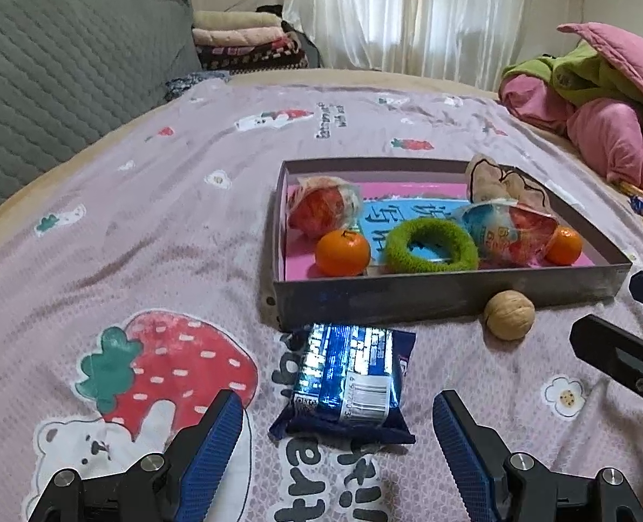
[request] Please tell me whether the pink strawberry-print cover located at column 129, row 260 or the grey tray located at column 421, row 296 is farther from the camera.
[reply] the pink strawberry-print cover
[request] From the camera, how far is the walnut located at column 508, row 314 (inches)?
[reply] ~7.0 inches
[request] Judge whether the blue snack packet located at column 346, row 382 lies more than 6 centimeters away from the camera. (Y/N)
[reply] Y
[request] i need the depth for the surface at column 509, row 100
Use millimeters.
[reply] ~880 millimeters
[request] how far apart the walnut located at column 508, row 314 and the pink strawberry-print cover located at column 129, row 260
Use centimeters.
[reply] ~30.1 centimeters
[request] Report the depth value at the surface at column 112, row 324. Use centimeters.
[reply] ~19.1 centimeters
